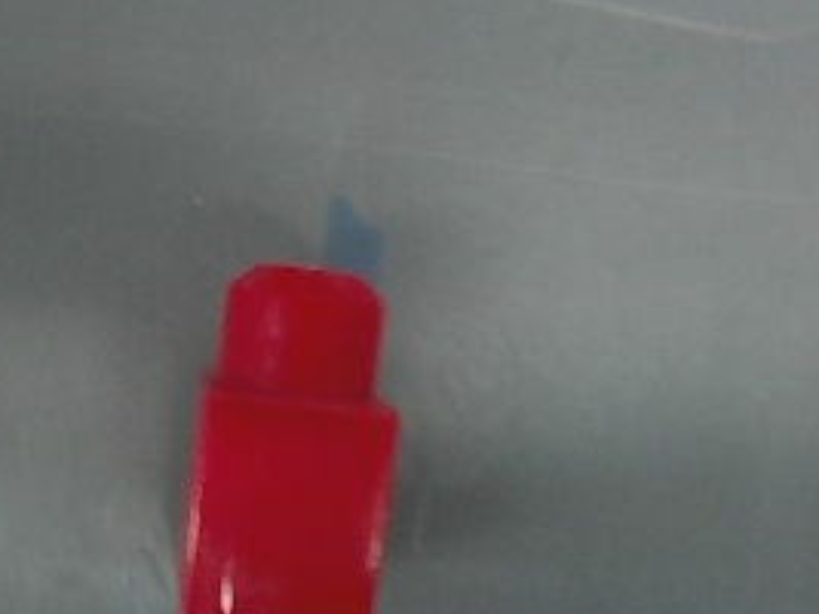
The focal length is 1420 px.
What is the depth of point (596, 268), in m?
0.282
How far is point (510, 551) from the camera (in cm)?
28.3
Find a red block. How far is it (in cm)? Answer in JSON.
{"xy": [292, 440], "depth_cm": 22.8}
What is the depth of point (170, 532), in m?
0.277
